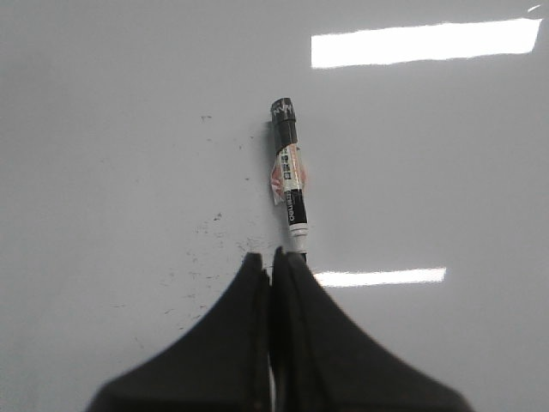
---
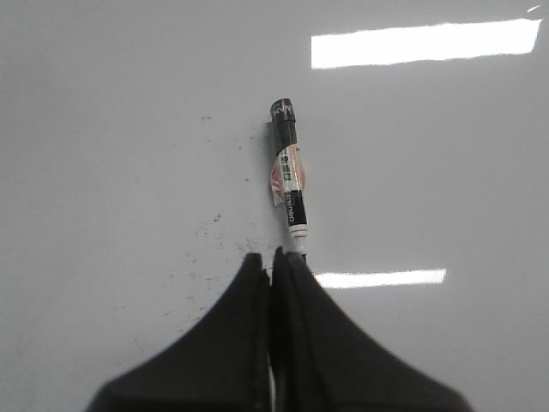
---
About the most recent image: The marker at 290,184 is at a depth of 0.336 m.
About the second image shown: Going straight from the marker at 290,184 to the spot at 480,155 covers 0.168 m.
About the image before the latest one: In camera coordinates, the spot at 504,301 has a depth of 0.332 m.
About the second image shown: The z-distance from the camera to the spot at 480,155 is 0.364 m.
